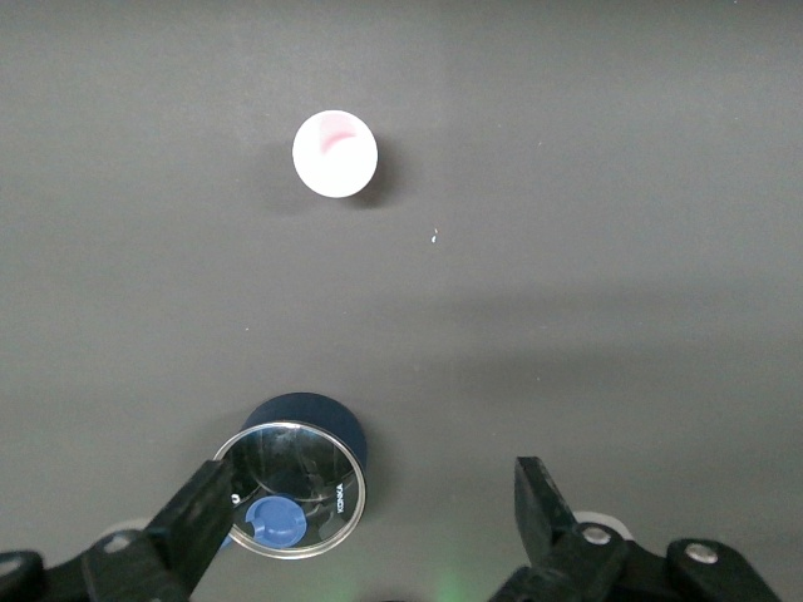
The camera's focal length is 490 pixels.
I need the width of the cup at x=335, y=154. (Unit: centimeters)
7.7 cm
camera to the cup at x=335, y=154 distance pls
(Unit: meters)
0.478 m
